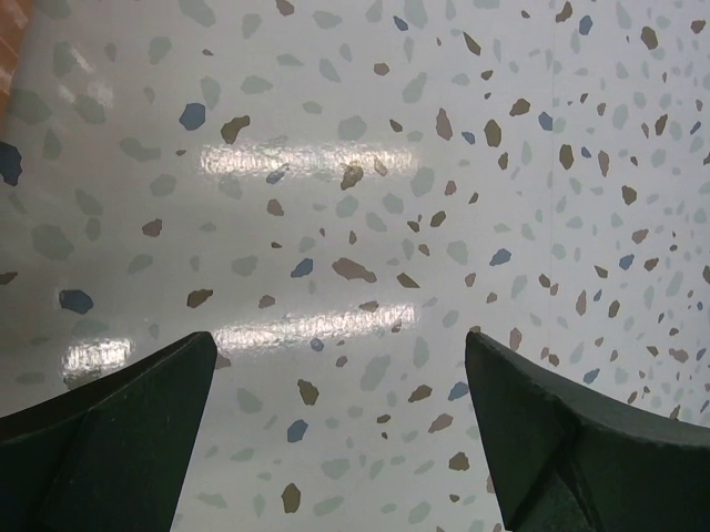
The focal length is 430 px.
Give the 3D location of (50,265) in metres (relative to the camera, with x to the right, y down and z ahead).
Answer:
(-0.157, -0.002, 0.215)

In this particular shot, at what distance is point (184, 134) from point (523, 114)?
0.755 feet

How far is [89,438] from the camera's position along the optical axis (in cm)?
7.9

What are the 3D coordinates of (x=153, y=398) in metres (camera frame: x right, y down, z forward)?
(-0.050, 0.031, 0.104)

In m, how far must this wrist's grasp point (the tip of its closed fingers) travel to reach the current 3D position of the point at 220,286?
0.12

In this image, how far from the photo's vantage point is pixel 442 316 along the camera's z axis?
0.999ft

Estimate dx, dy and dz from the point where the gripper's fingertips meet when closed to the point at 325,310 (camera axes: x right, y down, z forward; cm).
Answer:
(-1.5, 0.1, 12.4)

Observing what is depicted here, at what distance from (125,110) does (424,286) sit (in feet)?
0.67

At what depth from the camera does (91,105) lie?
0.702 ft

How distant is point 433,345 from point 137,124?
226 mm

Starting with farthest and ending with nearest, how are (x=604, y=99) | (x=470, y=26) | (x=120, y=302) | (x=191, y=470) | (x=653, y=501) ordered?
(x=604, y=99) → (x=470, y=26) → (x=191, y=470) → (x=120, y=302) → (x=653, y=501)

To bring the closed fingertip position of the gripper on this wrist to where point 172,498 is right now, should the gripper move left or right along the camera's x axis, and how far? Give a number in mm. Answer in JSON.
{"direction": "left", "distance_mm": 43}

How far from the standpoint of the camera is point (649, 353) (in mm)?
394

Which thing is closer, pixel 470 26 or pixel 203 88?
pixel 203 88

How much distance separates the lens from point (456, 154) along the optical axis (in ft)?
0.97

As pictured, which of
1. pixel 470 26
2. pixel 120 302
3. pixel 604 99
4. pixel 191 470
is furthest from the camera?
pixel 604 99

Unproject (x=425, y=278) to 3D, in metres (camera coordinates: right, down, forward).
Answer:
(0.043, 0.006, 0.296)

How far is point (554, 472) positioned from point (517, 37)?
308mm

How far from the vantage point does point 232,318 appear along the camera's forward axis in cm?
25.1

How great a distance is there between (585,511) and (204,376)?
111 mm

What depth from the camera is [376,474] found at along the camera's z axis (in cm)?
29.9

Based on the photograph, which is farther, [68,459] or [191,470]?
[191,470]

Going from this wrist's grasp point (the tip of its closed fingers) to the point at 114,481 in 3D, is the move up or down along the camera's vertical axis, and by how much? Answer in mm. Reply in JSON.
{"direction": "down", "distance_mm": 19}

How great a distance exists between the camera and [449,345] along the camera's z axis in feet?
1.01

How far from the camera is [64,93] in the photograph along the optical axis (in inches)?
8.24

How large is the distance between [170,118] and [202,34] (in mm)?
48

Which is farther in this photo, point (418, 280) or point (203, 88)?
point (418, 280)
